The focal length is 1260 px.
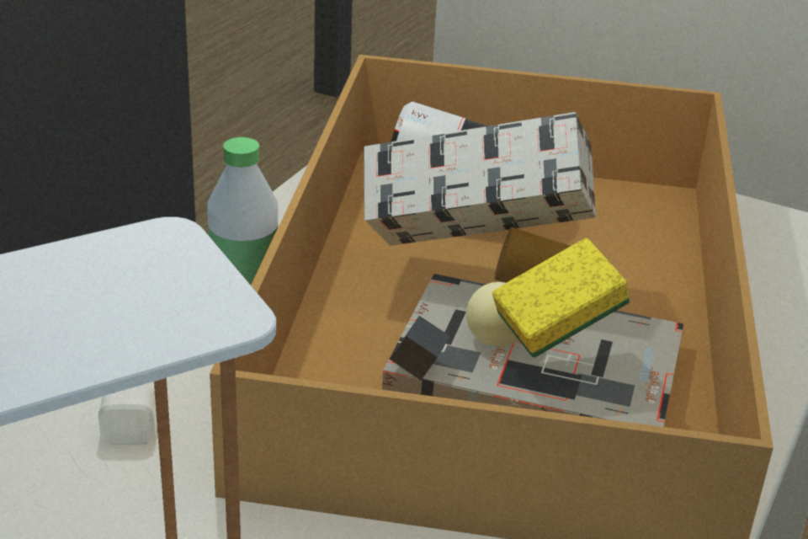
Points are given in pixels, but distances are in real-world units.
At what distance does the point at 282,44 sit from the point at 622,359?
303.2 centimetres

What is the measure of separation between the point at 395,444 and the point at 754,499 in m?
0.26

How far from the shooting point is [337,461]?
3.061 feet

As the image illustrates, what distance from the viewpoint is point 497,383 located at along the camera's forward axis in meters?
1.06

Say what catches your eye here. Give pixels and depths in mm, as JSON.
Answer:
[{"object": "plug", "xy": [128, 416], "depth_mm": 999}, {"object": "sponge", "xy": [560, 297], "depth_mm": 1027}]

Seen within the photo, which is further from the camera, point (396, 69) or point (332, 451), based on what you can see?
point (396, 69)

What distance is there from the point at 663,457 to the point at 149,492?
0.39 metres

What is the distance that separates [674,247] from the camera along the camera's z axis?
51.77 inches

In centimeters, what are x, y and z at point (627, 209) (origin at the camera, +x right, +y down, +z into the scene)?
(24.5, -6.6, 137.8)

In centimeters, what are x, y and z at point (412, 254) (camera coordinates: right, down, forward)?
(0.9, -1.5, 127.8)

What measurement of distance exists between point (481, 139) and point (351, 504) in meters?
0.36

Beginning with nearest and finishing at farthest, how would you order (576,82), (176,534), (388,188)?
(176,534) → (388,188) → (576,82)

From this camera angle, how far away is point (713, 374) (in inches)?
44.39

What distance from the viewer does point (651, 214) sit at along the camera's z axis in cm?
137.1

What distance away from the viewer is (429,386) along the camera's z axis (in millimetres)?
1064

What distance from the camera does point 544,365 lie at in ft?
3.56

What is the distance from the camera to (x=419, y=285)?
1.23 m

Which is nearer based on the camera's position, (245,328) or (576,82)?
(245,328)
